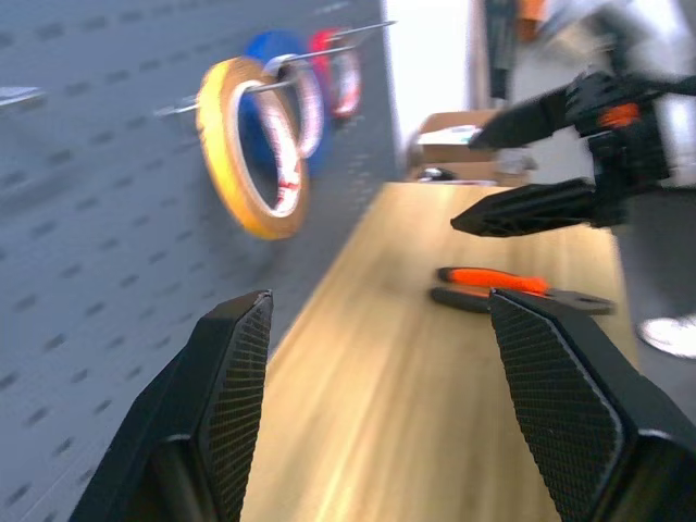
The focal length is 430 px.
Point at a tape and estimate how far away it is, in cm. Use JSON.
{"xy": [228, 78], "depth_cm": 23.1}
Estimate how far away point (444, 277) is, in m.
0.43
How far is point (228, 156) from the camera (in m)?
0.23
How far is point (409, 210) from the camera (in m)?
0.55
